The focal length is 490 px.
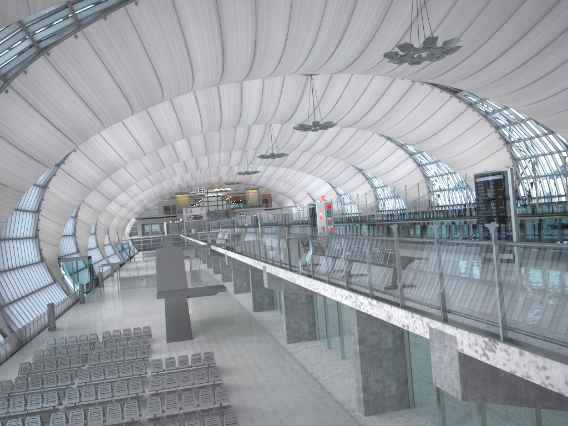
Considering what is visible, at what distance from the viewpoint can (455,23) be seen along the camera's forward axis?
30.9 m

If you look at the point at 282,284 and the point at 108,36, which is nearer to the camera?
the point at 282,284

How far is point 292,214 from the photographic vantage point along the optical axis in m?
36.1

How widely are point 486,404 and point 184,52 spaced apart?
77.4ft

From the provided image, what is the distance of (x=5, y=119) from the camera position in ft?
82.0

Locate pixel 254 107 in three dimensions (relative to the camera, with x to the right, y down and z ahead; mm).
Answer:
(-2889, -10235, 47896)

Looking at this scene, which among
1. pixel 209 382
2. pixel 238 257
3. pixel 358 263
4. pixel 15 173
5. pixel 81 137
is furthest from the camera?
pixel 81 137

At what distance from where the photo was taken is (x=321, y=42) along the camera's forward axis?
3101cm

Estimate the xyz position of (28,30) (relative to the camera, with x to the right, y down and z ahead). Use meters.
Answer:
(-10.97, -7.81, 21.08)

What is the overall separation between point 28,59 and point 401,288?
23543mm

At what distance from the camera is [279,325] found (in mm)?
29749

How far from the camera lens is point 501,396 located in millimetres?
5193

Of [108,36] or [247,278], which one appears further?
[247,278]

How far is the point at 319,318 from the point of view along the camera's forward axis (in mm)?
24752

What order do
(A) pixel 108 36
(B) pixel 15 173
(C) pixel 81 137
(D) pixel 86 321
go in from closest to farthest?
(A) pixel 108 36
(B) pixel 15 173
(C) pixel 81 137
(D) pixel 86 321

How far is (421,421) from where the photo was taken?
579 inches

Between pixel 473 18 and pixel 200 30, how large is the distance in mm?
16967

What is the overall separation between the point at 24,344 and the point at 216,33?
851 inches

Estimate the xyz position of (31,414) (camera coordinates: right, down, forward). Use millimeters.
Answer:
(-8442, 6752, 16473)

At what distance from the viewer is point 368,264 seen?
715 cm

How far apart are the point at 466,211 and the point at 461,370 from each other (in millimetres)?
10934

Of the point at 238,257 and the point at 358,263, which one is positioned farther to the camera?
the point at 238,257

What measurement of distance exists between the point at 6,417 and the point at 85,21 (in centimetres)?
1742
